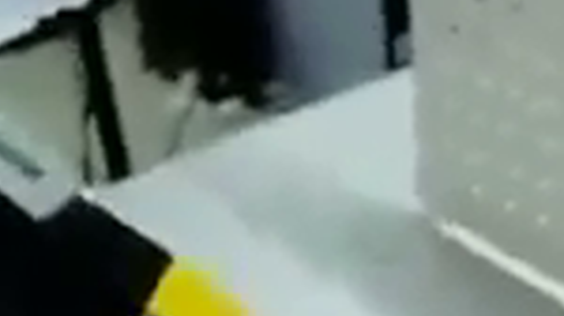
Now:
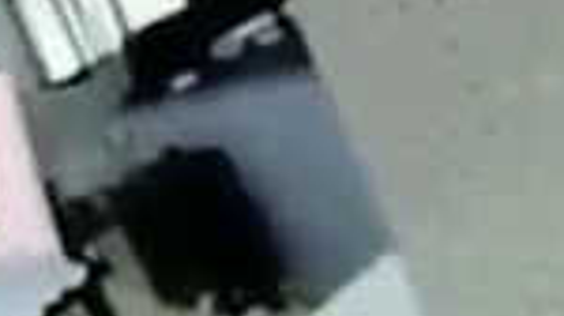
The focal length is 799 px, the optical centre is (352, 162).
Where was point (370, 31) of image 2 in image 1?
out of view
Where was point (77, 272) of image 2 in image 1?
out of view
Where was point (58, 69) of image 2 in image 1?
out of view
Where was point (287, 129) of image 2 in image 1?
out of view
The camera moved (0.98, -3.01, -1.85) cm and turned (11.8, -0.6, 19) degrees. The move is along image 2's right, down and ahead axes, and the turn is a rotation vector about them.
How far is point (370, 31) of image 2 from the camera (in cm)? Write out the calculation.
In image 1: out of view, so can't triangulate
Depth by eye ~ 45.7 cm
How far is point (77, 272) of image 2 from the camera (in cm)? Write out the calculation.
In image 1: out of view, so can't triangulate
Depth by eye ~ 81.1 cm
